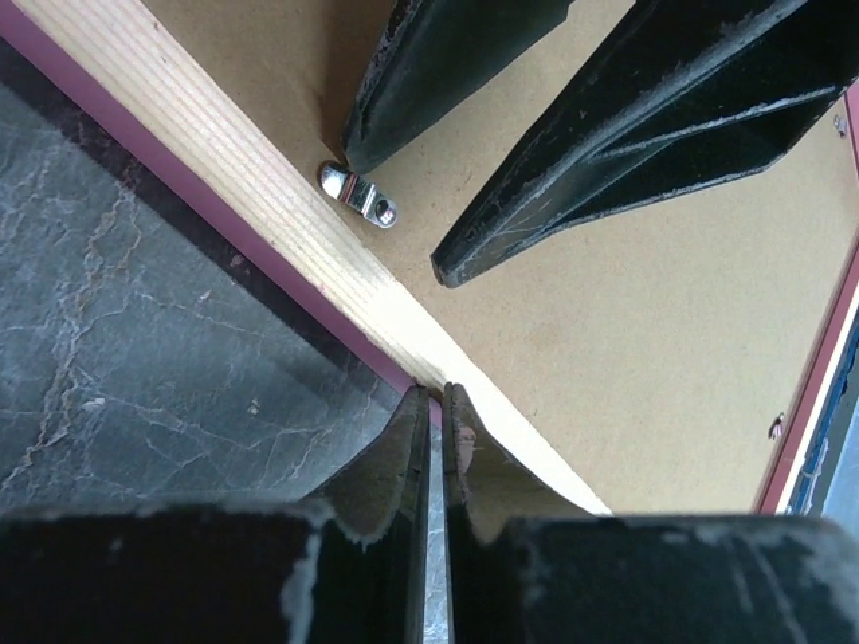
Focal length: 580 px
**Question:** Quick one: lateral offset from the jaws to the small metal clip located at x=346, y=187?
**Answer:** left by 20 mm

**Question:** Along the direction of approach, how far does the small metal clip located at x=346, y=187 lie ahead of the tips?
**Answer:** 30 mm

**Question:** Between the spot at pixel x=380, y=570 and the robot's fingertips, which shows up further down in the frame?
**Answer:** the spot at pixel x=380, y=570

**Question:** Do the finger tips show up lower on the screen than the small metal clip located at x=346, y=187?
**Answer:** yes

